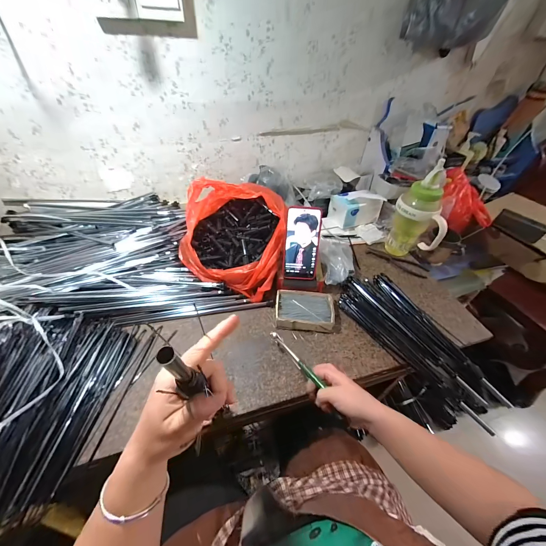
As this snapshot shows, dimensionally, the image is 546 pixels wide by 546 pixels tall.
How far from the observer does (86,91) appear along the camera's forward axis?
0.56 metres

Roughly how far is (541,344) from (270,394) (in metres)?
1.33

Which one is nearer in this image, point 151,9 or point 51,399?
point 51,399

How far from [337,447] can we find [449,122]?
42.82 inches

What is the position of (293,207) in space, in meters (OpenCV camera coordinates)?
(0.046, -0.146, 0.545)

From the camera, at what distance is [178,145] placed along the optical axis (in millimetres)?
699

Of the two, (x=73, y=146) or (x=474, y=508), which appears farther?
(x=73, y=146)

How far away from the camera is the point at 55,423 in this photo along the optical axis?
39.9cm

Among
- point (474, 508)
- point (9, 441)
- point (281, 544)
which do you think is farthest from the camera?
point (9, 441)

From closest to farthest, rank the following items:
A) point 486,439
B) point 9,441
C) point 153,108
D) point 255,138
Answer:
point 9,441, point 153,108, point 255,138, point 486,439

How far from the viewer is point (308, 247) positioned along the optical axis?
1.829ft

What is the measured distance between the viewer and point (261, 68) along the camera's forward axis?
630 millimetres

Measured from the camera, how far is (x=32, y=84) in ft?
1.73

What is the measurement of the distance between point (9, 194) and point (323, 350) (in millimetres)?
909

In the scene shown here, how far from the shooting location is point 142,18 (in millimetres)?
493

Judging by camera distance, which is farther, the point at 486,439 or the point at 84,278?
the point at 486,439

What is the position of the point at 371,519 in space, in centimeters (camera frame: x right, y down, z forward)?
(9.6, 23.9, 23.7)

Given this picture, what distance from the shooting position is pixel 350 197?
2.437 feet

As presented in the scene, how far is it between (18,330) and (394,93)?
3.773 ft

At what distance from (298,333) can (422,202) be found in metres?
0.47

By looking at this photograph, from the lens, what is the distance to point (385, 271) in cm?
71.2

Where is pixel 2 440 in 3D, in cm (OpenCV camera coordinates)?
(-40.0, 24.8, 36.2)

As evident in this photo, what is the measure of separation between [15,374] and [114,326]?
0.16m
